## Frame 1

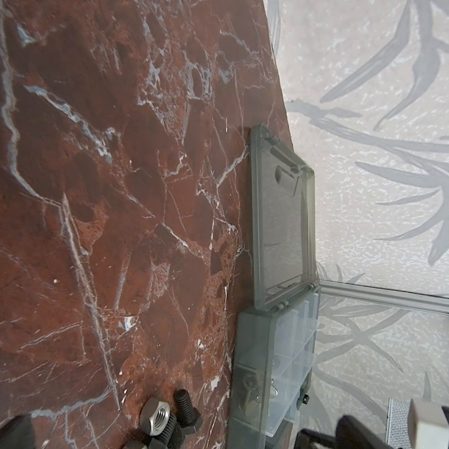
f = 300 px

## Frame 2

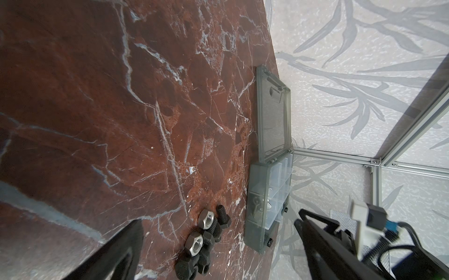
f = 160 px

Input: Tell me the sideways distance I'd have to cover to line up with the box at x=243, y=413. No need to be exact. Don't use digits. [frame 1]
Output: seven centimetres to the right
